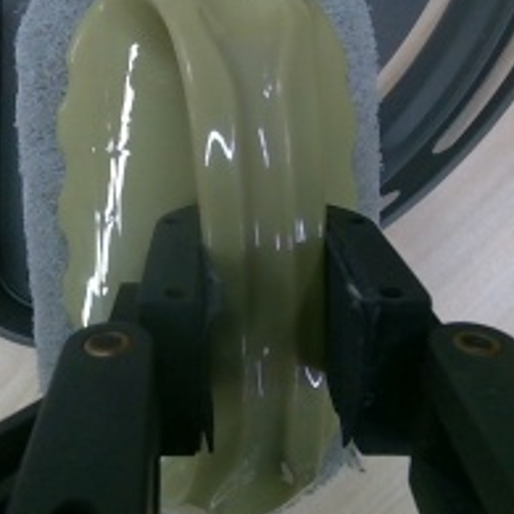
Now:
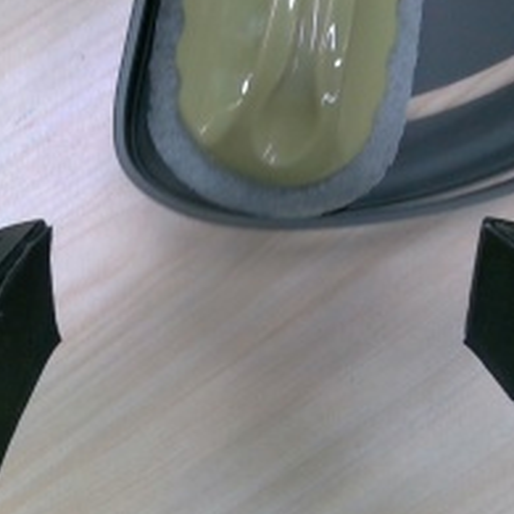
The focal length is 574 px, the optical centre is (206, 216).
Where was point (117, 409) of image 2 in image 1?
hidden
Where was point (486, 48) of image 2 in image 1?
hidden
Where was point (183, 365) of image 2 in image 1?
hidden
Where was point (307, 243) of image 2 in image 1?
hidden
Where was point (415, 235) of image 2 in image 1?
hidden
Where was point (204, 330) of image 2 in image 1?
hidden
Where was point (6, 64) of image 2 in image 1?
out of view
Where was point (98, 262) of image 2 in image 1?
out of view
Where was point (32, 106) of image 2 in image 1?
out of view
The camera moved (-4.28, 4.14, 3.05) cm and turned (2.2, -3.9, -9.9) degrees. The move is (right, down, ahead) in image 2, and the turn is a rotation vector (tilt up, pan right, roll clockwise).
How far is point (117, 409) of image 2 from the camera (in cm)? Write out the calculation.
Same point in image 1: hidden, so can't triangulate
Estimated depth ≈ 20.0 cm
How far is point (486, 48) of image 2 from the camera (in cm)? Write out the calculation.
Same point in image 1: hidden, so can't triangulate
Estimated depth ≈ 19.7 cm
